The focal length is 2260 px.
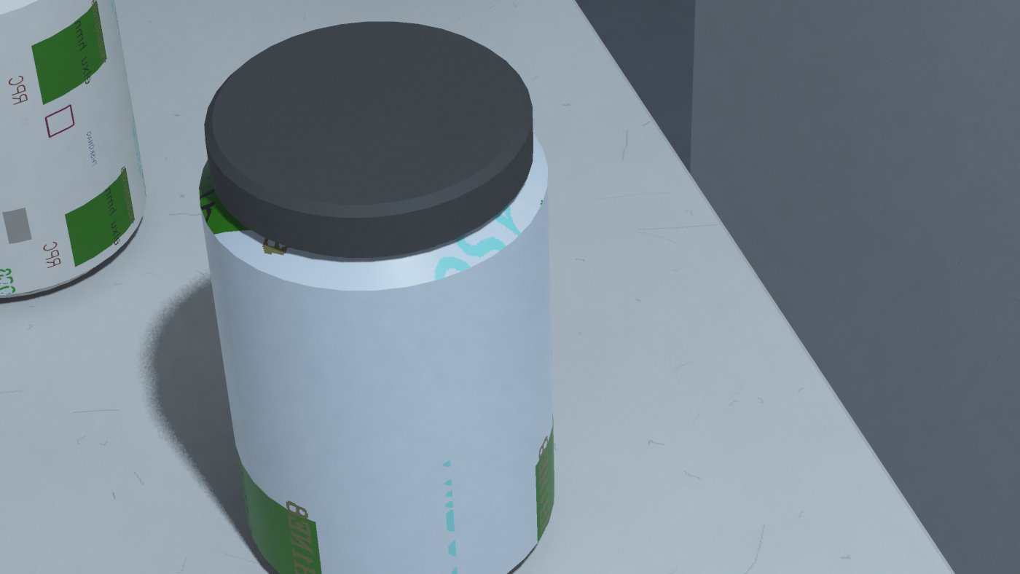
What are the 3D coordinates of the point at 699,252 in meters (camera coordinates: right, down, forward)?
(0.057, -0.010, 0.680)

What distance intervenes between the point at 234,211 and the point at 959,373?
0.642m

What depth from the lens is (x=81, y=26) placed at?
629mm

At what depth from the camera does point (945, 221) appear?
105.9cm

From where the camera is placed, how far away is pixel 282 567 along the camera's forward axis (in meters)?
0.575

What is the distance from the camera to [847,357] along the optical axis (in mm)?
1219

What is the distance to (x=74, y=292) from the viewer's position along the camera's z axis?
0.674 metres

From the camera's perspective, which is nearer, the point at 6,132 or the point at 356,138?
the point at 356,138

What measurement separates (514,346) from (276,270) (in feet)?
0.203

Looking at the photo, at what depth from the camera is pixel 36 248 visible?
657 millimetres

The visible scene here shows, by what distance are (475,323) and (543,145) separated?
215 mm

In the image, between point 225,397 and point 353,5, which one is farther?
point 353,5

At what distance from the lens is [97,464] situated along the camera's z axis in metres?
0.618

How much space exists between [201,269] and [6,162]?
0.073 meters

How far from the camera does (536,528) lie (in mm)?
580

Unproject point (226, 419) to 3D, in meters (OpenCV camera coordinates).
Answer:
(-0.079, 0.037, 0.630)

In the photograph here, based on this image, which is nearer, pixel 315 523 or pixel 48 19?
pixel 315 523
